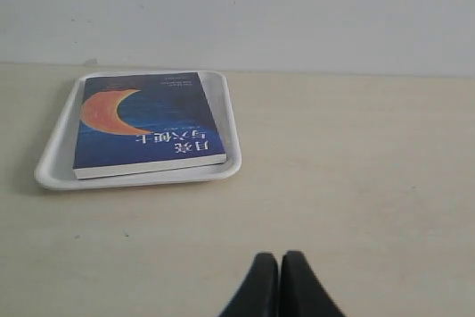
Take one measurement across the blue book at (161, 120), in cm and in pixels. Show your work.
Actual size ≈ 14.7 cm
Edges: (78, 129), (212, 115)
Size in pixels = √((212 − 78)² + (129 − 115)²) = 135 px
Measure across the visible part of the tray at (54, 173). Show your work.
Actual size ≈ 19.9 cm
Edges: (52, 133), (234, 121)
Size in pixels = √((234 − 52)² + (133 − 121)²) = 182 px
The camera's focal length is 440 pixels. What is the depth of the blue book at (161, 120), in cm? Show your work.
Distance = focal length × actual size ÷ size in pixels = 440 × 14.7 ÷ 135 = 47.9 cm
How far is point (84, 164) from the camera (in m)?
0.432
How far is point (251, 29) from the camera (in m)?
0.642
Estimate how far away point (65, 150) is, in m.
0.466
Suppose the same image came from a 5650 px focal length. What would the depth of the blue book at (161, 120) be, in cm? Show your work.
Distance = focal length × actual size ÷ size in pixels = 5650 × 14.7 ÷ 135 = 615.2 cm
